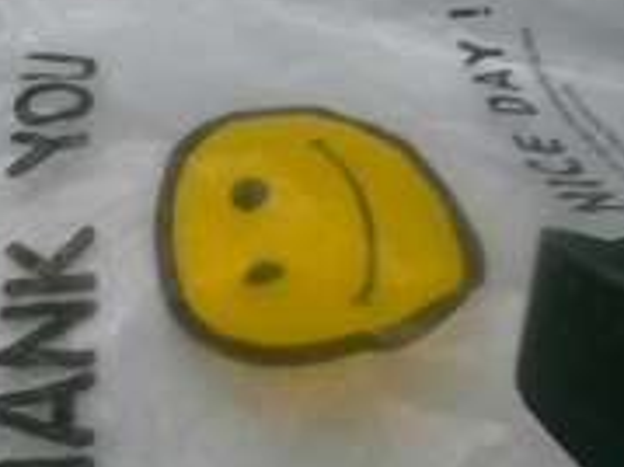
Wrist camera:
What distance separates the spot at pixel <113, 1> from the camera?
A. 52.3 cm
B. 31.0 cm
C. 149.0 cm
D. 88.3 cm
B.
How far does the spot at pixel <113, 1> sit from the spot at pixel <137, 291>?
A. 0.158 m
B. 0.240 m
A.
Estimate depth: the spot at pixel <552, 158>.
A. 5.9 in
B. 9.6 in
B.
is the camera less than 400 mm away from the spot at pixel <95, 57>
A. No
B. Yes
B.
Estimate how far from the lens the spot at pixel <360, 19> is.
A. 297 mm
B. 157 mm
A.
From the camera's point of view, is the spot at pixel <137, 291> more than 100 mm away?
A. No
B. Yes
B.
